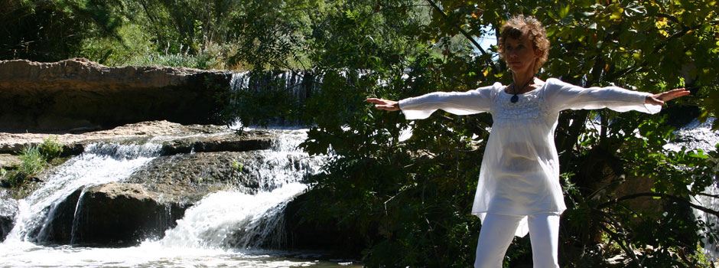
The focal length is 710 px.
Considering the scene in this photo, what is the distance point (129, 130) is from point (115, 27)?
4.65 meters

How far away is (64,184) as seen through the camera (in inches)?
416

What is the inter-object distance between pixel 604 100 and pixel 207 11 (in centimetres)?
1946

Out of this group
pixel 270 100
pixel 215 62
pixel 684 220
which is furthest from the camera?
pixel 215 62

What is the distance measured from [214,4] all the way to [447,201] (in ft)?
59.0

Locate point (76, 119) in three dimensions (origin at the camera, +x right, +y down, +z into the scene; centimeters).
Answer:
(-634, -32, 1597)

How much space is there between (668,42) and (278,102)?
2.91 meters

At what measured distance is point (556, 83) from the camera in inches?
122

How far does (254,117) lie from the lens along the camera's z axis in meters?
5.54

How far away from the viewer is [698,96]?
507 centimetres

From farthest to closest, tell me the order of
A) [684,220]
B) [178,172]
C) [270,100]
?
[178,172], [270,100], [684,220]

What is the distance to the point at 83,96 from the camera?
15633 millimetres

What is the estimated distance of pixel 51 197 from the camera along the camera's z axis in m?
10.2

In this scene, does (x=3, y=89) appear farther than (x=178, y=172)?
Yes

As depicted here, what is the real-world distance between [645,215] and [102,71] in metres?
12.2

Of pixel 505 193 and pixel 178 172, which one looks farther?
pixel 178 172

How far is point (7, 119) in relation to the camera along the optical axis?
15.9m

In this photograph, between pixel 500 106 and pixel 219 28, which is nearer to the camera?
pixel 500 106

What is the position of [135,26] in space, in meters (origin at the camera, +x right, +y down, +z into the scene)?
(-5.68, -2.72, 18.02)

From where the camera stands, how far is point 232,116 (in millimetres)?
5652

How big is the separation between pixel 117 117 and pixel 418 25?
1162 cm

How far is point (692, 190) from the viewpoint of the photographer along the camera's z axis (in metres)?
4.64

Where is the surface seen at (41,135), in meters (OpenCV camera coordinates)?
(-5.70, 0.02, 12.76)
